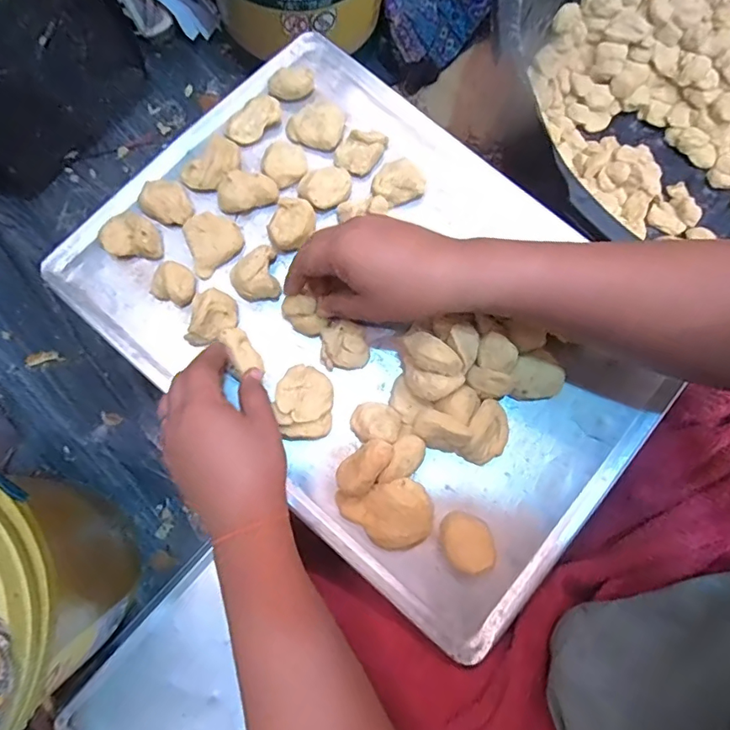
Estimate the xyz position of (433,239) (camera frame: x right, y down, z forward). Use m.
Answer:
(0.047, -0.086, 0.339)

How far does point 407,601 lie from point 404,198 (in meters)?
0.321

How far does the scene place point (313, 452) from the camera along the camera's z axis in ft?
1.254

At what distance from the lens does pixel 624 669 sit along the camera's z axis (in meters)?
0.312

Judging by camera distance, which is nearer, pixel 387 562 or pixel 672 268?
pixel 672 268

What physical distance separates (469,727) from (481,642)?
0.169 ft

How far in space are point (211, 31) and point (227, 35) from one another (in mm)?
26

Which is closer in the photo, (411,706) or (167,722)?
(411,706)

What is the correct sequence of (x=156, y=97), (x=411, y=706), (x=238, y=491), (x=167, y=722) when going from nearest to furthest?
1. (x=238, y=491)
2. (x=411, y=706)
3. (x=167, y=722)
4. (x=156, y=97)

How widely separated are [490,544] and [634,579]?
0.375 feet

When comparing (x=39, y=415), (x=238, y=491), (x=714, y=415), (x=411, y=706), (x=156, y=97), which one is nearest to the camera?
(x=238, y=491)

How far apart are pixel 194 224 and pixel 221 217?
0.076 feet

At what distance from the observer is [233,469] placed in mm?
301

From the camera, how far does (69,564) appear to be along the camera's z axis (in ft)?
1.640

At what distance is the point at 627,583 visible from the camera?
37.0 centimetres

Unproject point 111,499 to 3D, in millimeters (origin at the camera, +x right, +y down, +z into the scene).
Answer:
(-348, 185, 679)

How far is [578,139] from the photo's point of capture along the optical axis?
80.0 centimetres

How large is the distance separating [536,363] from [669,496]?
151 mm

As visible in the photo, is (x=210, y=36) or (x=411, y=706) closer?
(x=411, y=706)

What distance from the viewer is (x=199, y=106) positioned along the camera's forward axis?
795mm

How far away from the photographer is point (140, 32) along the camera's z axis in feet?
2.560

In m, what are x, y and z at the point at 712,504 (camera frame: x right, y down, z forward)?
(0.257, 0.103, 0.366)

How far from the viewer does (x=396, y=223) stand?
1.165 ft
